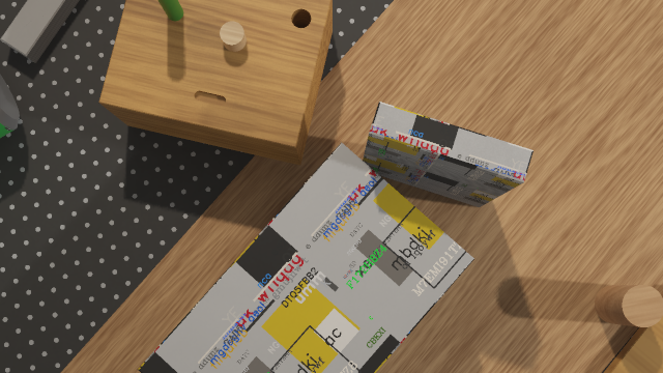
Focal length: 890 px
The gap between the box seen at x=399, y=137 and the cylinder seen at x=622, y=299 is 9 cm.
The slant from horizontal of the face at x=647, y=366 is 0 degrees.
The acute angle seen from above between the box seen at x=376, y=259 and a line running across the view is 48 degrees.
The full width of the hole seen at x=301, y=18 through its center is 1 cm.
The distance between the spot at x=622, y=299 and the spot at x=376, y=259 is 14 cm.
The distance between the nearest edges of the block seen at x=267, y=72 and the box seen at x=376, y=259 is 2 cm.
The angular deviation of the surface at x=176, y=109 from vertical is 90 degrees.
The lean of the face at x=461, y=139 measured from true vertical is 90 degrees.
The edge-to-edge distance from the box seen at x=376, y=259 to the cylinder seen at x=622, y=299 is 9 cm.
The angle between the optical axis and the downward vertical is 7 degrees.
